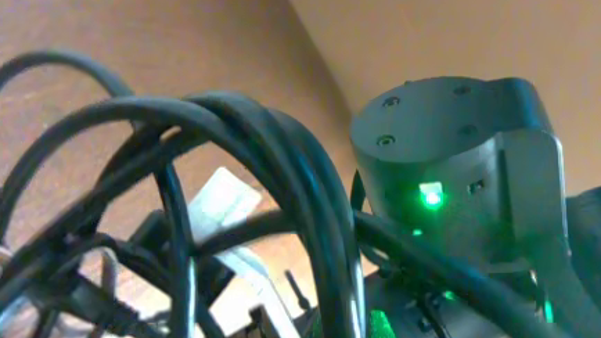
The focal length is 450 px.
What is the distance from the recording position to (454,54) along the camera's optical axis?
2.578 feet

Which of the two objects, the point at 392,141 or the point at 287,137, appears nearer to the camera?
the point at 287,137

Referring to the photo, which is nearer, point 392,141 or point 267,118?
point 267,118

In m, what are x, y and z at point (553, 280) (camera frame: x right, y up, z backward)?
(0.096, -0.043, -0.159)

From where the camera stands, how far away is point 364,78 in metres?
0.878

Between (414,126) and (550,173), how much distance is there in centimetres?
4.8

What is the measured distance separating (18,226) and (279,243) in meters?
0.286

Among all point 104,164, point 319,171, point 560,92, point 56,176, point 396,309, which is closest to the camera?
point 319,171

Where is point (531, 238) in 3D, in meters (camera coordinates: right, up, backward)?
(0.084, -0.025, -0.154)

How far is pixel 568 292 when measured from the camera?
0.520 ft

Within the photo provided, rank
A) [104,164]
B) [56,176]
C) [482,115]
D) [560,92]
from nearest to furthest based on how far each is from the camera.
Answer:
[482,115] → [56,176] → [104,164] → [560,92]

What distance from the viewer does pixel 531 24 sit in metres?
0.713

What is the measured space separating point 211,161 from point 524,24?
562 mm

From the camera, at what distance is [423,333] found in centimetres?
17.8

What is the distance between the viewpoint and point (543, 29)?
0.707 meters

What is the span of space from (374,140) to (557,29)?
2.328 feet

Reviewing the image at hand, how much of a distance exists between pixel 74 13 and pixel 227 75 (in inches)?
7.99

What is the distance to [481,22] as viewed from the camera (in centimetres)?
74.9

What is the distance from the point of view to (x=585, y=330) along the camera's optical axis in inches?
6.14

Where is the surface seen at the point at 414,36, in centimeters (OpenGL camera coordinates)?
(21.1, 24.3, -80.9)

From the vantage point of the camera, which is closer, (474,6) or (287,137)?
(287,137)

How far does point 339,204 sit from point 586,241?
0.151 meters

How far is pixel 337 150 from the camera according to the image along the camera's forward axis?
0.794 meters
